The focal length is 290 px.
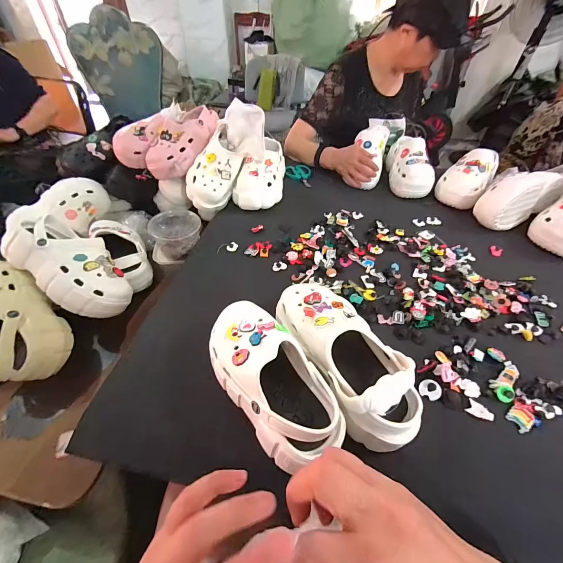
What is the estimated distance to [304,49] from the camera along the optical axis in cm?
225.9

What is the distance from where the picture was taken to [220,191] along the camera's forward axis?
2.395 ft

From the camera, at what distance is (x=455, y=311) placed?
0.53 meters

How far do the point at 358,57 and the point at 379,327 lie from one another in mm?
862

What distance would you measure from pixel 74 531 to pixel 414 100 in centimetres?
146.7

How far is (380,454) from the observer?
1.213 feet

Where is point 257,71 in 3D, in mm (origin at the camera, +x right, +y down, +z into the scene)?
(-168, -1500, 2062)

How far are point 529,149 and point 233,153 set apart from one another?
1.27 metres

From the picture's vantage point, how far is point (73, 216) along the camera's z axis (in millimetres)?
756

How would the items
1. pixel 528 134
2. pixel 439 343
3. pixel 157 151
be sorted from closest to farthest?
pixel 439 343, pixel 157 151, pixel 528 134

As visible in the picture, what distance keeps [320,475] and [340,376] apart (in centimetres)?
19.1

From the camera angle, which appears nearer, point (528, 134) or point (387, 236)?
point (387, 236)

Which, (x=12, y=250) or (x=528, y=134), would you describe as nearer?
(x=12, y=250)

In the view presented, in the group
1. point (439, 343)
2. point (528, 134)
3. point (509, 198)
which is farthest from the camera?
point (528, 134)

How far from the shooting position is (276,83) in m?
2.09

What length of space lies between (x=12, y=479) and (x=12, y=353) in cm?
18.6

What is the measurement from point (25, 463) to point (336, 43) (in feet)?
9.21

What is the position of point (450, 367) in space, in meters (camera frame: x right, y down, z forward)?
(0.258, 0.131, 0.440)

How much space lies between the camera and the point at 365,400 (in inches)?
13.09

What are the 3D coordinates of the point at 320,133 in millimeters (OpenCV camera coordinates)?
(131, -500, 977)

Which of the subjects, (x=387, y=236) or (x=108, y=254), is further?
(x=387, y=236)

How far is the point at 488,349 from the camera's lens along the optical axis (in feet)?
1.55

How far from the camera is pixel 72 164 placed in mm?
789
